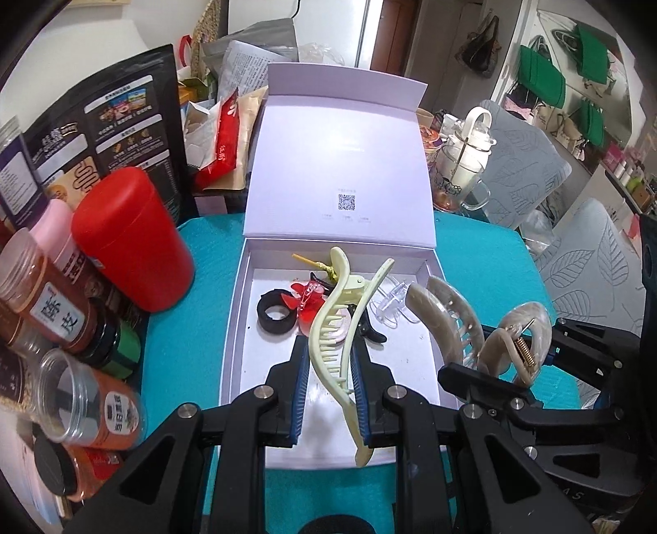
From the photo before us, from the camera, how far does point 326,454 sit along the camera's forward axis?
0.646ft

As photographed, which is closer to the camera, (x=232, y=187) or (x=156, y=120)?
(x=156, y=120)

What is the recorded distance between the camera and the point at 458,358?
11.6 centimetres

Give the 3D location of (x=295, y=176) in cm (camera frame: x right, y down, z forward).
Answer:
(-3.6, -11.6, 27.0)

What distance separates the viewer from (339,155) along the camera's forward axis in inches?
11.01

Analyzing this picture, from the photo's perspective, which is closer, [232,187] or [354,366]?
[354,366]

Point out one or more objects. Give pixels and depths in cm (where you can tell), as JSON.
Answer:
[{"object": "marbled clip", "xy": [444, 324], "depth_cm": 12.0}, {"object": "red clip", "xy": [306, 298], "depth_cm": 24.6}, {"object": "box lid", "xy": [341, 164], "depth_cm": 27.8}, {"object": "black ring", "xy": [275, 314]}, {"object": "red canister", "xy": [131, 242], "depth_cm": 17.6}, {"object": "open white box", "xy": [235, 321], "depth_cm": 22.7}]

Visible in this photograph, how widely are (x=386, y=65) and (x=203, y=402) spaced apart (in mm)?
4059

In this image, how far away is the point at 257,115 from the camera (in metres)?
0.282

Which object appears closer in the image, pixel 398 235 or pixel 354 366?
pixel 354 366

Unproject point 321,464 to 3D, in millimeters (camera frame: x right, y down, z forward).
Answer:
(-5, 172, 185)

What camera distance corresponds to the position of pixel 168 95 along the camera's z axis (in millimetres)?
187

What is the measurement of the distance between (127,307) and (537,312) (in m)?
0.407

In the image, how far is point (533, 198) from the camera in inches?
18.99

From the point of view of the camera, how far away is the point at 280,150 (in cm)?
27.3

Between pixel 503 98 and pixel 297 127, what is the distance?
1798 millimetres

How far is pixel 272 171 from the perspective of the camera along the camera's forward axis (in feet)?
0.879

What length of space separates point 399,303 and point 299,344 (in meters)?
0.213
